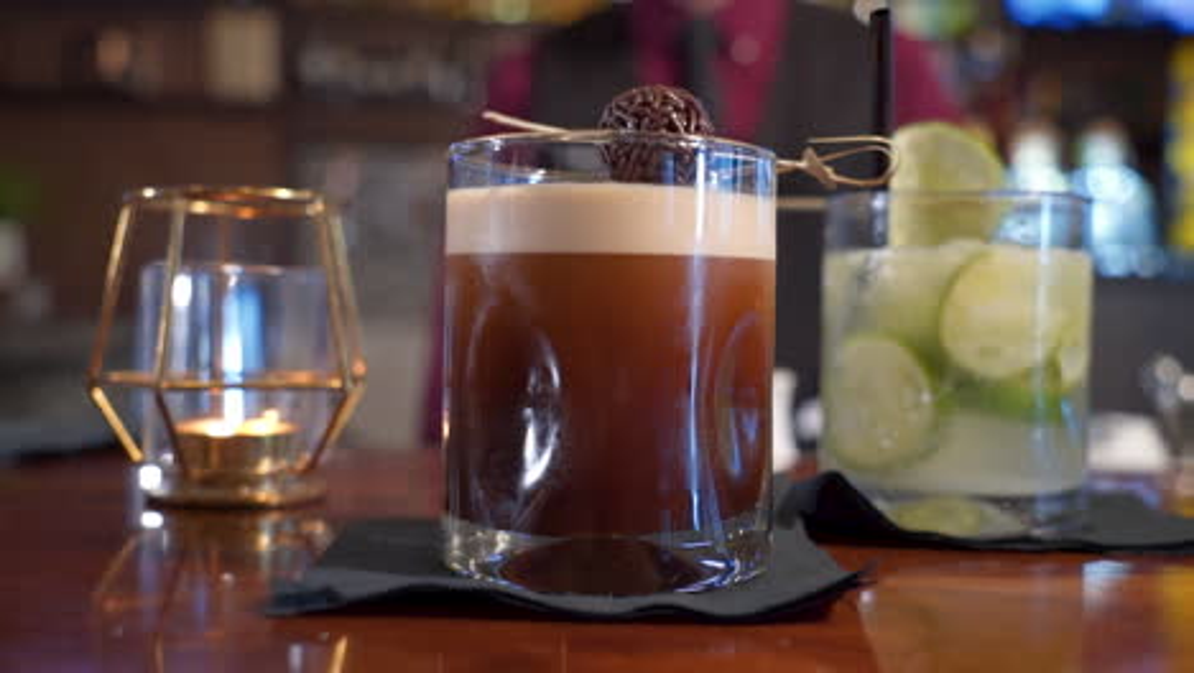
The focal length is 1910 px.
Edge to edge, the lime wedge located at column 1019, row 314 spans four centimetres.
The physical width of the clear drink with ice comes out to eight centimetres.
A straight line from the geometric candle holder located at column 228, row 342 to the lime wedge located at column 1019, row 314 would be twenty-six centimetres long.
